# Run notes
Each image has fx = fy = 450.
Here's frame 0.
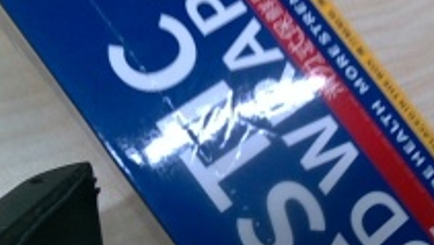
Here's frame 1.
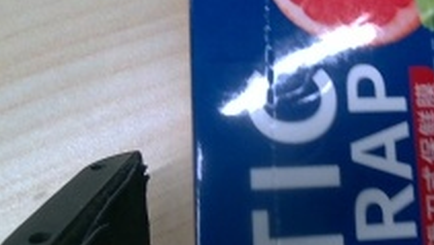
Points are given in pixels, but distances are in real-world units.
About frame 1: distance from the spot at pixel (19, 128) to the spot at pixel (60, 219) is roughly 56 mm
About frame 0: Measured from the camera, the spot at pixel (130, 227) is 119 mm away.
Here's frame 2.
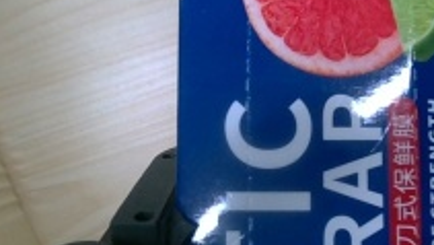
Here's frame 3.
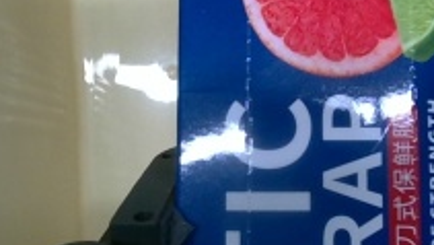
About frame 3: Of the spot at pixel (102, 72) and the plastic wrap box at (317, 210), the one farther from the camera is the spot at pixel (102, 72).
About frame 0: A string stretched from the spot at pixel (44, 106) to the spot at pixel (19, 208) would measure 59 mm.
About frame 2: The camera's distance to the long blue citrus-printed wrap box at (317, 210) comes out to 76 mm.
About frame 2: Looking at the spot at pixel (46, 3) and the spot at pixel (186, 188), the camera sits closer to the spot at pixel (186, 188).
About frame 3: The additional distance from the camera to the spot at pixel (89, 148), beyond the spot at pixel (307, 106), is 252 mm.
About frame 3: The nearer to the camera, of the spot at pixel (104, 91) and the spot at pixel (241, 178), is the spot at pixel (241, 178).
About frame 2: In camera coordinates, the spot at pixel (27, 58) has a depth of 289 mm.
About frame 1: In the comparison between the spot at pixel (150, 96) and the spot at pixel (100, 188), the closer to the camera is the spot at pixel (100, 188).
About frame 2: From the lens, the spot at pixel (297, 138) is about 78 mm away.
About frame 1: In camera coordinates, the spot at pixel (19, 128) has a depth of 119 mm.
